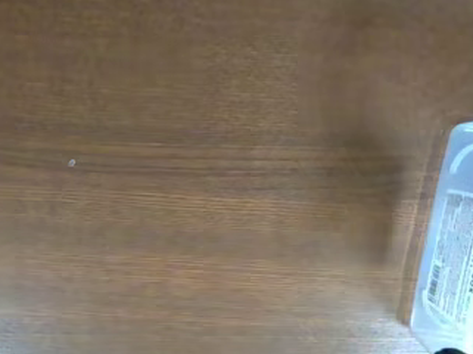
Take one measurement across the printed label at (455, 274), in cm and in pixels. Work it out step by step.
Actual size ≈ 7.8 cm
Edge pixels: (446, 318), (472, 195)
Size in pixels = √((472 - 446)² + (318 - 195)²) = 126 px
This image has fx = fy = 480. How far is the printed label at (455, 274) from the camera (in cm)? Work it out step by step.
Distance = focal length × actual size / size in pixels = 480 × 7.8 / 126 = 29.7 cm
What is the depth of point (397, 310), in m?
0.365
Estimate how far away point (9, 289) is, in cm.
35.6
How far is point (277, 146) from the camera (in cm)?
34.6
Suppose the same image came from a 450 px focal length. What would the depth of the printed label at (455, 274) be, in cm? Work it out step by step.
Distance = focal length × actual size / size in pixels = 450 × 7.8 / 126 = 27.9 cm
